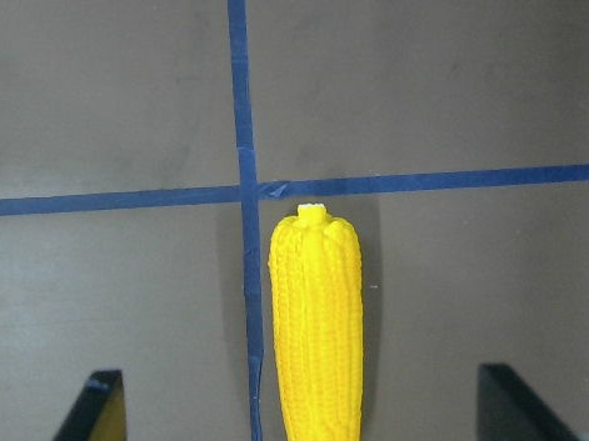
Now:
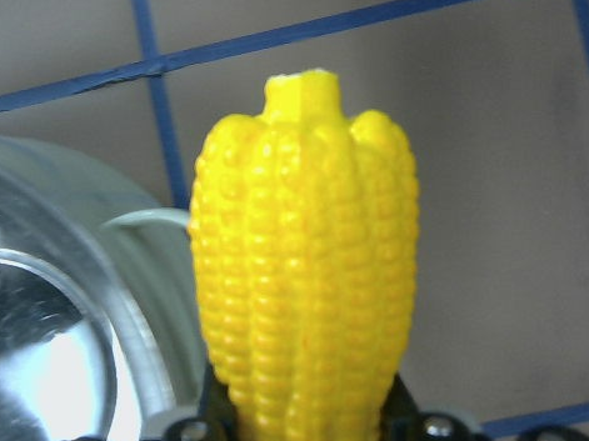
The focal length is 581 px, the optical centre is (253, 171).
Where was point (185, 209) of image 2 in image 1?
out of view
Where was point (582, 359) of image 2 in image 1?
[167, 151]
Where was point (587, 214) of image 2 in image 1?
[192, 16]
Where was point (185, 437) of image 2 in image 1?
on the gripper
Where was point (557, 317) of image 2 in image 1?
[151, 110]
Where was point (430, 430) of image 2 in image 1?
on the gripper
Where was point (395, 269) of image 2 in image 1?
moved
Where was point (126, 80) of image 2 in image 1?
out of view
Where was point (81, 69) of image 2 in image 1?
out of view
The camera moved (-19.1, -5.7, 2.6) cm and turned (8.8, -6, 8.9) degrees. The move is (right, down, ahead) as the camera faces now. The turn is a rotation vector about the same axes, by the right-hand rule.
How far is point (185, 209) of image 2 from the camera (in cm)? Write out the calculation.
Same point in image 1: out of view, so can't triangulate
Depth by eye: about 33.5 cm
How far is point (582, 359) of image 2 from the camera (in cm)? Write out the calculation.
Same point in image 1: (167, 151)
Lens distortion: small
With the camera's turn undone = (167, 151) rotated by (-8.8, 6, -8.9) degrees = (233, 249)
Parallax in x = 233 - 582 = -349 px
Pixels from centre = 233 - 253 = -20 px
Depth = (focal length * move right - pixels from centre * move ahead) / parallax = (581 * (-19.1) - (-20) * 2.6) / (-349) = (-11097.1 - (-52)) / (-349) = -11045.1 / (-349) = 31.6 cm
